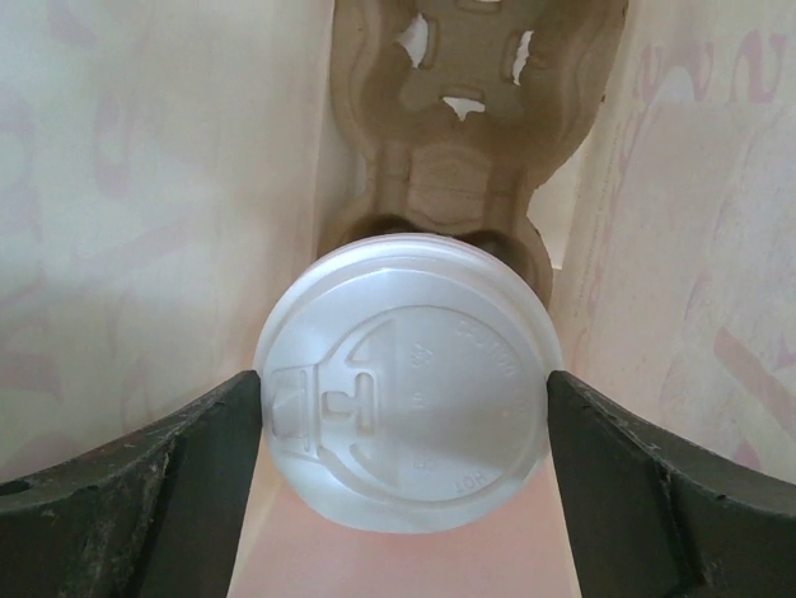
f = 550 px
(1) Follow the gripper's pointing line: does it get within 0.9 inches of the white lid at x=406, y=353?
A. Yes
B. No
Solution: A
